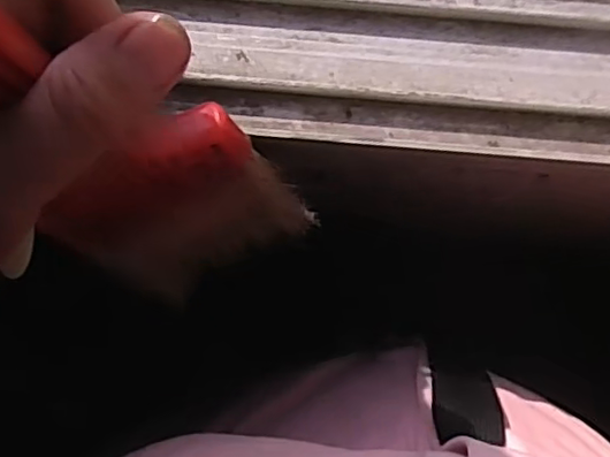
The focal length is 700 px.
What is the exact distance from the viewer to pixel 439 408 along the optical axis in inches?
11.16

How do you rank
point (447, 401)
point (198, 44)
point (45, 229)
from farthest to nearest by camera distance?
point (447, 401)
point (198, 44)
point (45, 229)

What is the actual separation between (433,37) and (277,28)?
0.180 feet

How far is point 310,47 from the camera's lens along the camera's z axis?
0.239 m

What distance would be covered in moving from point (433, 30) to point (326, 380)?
0.170 m

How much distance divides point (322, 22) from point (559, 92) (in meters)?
0.084

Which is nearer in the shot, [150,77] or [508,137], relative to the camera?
[150,77]

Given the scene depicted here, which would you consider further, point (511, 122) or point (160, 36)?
point (511, 122)

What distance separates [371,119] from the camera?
240mm

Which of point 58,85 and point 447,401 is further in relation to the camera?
point 447,401

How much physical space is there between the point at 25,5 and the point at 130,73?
2.9cm

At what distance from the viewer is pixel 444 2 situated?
25.3 centimetres

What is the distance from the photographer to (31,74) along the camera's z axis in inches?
5.68

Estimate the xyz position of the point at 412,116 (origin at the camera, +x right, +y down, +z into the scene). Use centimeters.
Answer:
(3.6, -3.8, 24.3)

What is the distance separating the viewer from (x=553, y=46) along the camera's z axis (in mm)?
261

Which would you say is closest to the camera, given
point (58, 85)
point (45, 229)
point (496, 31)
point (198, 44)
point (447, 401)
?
point (58, 85)

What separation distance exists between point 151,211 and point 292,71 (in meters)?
0.068

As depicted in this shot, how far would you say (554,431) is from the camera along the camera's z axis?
316 mm

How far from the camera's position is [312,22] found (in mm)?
247

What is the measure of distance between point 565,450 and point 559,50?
0.522ft

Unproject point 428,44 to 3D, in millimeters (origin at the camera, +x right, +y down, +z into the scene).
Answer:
(42, -64, 251)

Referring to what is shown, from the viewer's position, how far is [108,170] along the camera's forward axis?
17.8 cm

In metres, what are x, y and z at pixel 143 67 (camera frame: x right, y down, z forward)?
(-0.035, -0.035, 0.148)
